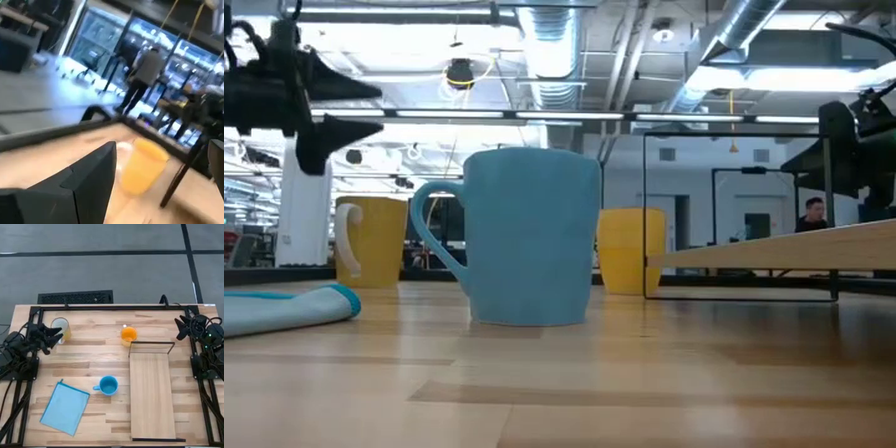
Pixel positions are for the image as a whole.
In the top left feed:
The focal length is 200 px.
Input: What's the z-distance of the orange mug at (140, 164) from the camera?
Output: 39.9 cm.
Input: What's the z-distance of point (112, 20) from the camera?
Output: 417.6 cm.
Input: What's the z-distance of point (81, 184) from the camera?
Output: 6.4 cm.
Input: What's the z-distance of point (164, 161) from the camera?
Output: 39.8 cm.
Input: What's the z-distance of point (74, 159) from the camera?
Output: 45.8 cm.
